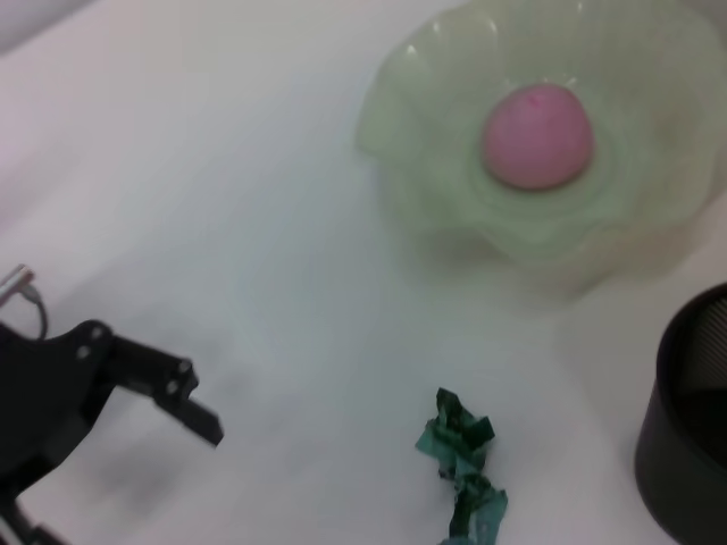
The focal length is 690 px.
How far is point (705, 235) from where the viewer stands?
385mm

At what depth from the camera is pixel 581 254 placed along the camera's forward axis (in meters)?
0.392

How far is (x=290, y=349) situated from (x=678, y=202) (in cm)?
22.7

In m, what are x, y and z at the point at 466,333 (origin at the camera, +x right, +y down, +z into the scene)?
(0.053, 0.033, 0.381)

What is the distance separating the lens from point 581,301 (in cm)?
37.8

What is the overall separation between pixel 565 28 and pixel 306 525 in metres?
0.342

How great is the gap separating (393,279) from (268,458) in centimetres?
12.6

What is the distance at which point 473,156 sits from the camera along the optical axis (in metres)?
0.444

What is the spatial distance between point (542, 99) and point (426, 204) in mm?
90

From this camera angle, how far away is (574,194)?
0.413 metres

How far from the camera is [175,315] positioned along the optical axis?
17.03 inches

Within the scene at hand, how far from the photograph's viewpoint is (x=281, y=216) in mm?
462

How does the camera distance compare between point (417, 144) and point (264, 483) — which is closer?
point (264, 483)

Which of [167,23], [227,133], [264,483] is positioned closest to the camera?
[264,483]

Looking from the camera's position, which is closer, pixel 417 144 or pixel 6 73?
pixel 417 144

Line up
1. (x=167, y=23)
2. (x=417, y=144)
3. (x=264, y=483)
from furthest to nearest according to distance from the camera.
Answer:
(x=167, y=23) > (x=417, y=144) > (x=264, y=483)

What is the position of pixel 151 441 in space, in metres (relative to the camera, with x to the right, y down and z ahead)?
(-0.122, 0.093, 0.385)

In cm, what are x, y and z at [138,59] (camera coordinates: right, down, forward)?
(-20.2, -18.6, 60.0)

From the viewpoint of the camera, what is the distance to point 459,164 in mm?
444

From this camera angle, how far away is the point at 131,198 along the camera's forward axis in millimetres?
503

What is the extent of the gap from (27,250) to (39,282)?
35mm

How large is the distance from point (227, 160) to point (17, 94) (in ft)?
0.791

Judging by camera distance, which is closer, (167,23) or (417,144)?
(417,144)
